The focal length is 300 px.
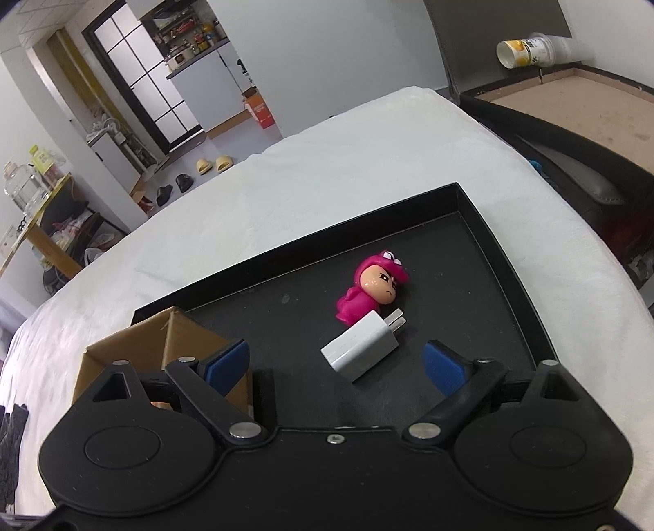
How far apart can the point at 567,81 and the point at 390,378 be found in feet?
2.062

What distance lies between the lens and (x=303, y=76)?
112.5cm

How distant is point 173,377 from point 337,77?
1.380 m

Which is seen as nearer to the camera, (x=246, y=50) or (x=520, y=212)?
(x=520, y=212)

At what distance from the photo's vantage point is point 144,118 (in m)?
2.227

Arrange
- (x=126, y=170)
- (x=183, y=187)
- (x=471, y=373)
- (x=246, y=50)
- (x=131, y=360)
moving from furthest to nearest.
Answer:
(x=126, y=170) > (x=183, y=187) > (x=246, y=50) > (x=131, y=360) > (x=471, y=373)

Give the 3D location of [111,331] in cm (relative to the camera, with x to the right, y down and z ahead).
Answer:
(-34.2, 9.4, 36.4)

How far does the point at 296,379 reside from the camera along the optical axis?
21.4 centimetres

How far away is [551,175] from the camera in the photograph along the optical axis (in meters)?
0.280

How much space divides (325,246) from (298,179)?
16.6 cm

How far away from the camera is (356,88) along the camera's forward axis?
1.186 metres

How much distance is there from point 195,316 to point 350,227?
188mm

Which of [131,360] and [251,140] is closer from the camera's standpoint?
[131,360]

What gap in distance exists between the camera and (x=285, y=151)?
0.460 m

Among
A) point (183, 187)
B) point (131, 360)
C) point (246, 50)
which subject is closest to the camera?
point (131, 360)

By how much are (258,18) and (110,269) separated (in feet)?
3.631

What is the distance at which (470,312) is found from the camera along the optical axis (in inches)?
7.60

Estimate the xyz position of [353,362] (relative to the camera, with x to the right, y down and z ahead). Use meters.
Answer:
(0.010, 0.056, 0.180)

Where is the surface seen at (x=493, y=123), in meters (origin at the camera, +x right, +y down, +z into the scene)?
(0.217, -0.202, 0.347)

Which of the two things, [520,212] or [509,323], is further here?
[520,212]

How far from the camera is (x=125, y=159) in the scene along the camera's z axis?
2135 mm

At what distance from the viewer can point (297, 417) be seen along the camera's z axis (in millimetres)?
195

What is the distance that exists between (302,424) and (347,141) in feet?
1.178
